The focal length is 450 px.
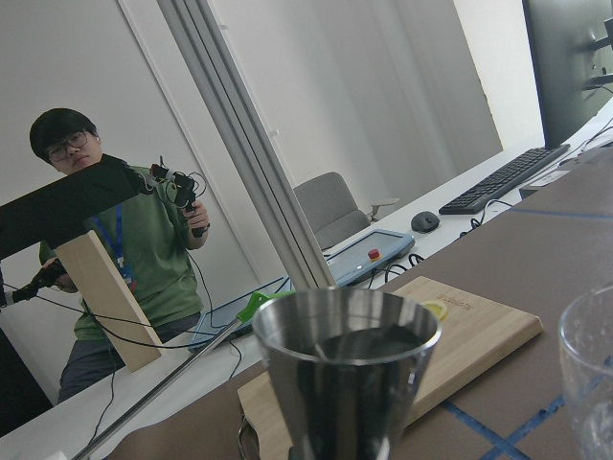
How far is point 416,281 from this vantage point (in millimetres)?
689

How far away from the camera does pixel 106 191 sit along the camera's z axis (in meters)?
1.172

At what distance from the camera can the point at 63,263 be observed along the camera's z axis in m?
1.157

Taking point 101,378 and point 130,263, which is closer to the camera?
point 101,378

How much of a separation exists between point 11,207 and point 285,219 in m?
0.824

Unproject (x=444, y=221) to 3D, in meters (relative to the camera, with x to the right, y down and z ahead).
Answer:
(0.379, -0.030, 1.225)

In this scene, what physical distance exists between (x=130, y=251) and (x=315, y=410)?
1.491 metres

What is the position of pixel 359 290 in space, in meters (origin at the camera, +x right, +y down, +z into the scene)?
(0.028, 0.031, 0.234)

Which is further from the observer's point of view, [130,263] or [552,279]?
[130,263]

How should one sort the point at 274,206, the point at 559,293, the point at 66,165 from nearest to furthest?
1. the point at 559,293
2. the point at 274,206
3. the point at 66,165

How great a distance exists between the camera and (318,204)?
7.357 ft

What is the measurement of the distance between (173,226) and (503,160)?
120.2cm

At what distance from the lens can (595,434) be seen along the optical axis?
0.172 m

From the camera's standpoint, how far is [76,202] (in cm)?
115.1

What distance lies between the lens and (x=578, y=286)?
1.723 ft

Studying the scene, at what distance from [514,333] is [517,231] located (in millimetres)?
310

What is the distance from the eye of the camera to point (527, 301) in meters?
0.544

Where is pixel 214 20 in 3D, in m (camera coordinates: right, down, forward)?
(-0.130, -0.297, 0.624)

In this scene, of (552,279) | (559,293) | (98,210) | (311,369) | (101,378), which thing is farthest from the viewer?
(101,378)

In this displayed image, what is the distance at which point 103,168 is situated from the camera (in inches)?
45.75

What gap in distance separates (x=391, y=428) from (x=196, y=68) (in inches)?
22.54

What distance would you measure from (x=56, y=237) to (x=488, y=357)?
1087 mm

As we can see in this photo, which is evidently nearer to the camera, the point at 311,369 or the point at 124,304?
the point at 311,369
